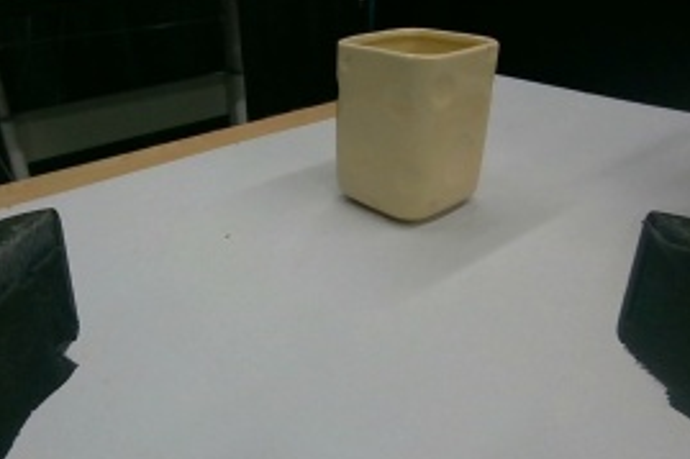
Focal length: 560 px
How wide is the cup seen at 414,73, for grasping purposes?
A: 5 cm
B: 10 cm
B
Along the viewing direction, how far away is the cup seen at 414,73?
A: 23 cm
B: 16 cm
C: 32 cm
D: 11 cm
C
